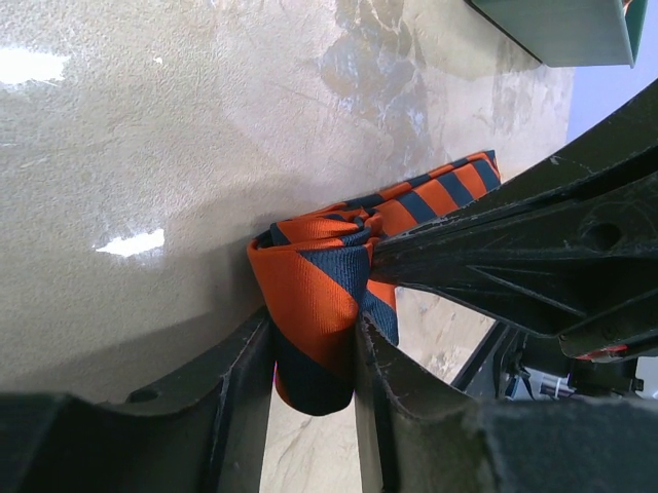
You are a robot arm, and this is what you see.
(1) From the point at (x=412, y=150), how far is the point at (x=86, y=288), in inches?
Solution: roughly 7.4 in
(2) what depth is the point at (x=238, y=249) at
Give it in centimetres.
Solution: I'd say 14.6 cm.
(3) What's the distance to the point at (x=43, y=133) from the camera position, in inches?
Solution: Roughly 3.7 in from the viewpoint.
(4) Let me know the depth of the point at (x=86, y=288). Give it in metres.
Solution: Estimated at 0.107 m.
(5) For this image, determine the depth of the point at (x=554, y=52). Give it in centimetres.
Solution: Its depth is about 37.9 cm.
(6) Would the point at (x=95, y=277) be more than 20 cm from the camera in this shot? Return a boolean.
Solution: false
